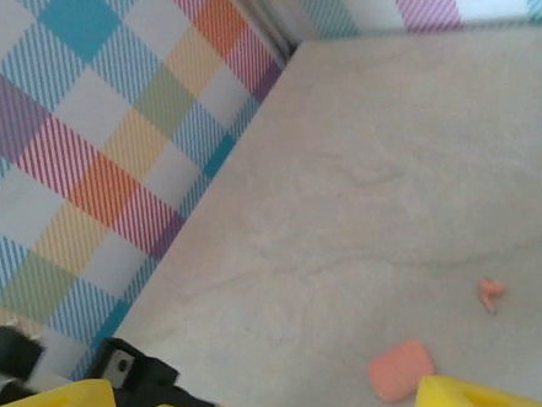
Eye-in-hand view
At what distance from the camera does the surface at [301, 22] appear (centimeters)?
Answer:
About 86.0 cm.
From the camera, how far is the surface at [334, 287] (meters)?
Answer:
About 0.555 m.
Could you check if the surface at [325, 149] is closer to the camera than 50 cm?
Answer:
No.
